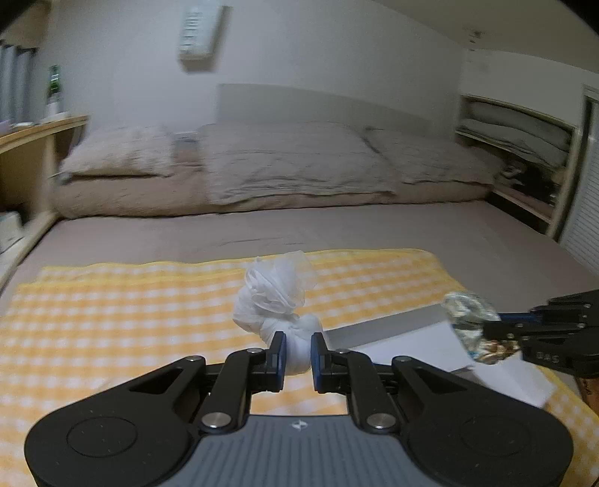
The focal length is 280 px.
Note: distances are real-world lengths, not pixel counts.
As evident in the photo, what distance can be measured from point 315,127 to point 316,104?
170 millimetres

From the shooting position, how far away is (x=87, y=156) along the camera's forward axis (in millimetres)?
599

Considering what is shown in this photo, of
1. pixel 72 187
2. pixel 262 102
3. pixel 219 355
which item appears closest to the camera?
pixel 219 355

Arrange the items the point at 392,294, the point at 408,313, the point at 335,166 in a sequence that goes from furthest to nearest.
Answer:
the point at 335,166 > the point at 392,294 > the point at 408,313

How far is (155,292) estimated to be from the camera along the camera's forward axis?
1.525 feet

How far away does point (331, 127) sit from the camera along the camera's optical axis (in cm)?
107.3

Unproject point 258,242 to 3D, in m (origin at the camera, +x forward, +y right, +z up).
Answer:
(0.674, -0.101, 0.077)

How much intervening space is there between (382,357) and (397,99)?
4.505ft

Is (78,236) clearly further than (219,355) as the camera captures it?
Yes

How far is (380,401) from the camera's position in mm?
68

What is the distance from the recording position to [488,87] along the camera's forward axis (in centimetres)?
106.6

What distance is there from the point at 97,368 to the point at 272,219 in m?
0.62

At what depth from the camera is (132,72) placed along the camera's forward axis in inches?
28.89

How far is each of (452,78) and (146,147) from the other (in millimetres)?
1687

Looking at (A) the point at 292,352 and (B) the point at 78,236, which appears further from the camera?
(B) the point at 78,236

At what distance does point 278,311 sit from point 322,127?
110.7cm

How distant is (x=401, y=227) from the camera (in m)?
0.86

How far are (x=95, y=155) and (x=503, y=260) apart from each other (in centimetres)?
133.5

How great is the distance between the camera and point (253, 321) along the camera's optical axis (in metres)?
0.16

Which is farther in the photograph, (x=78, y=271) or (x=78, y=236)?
(x=78, y=236)

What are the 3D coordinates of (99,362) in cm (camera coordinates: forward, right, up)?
(31.1, -28.7, -12.6)

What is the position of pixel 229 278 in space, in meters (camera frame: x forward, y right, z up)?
(0.538, -0.138, -0.008)

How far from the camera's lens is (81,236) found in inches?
22.42
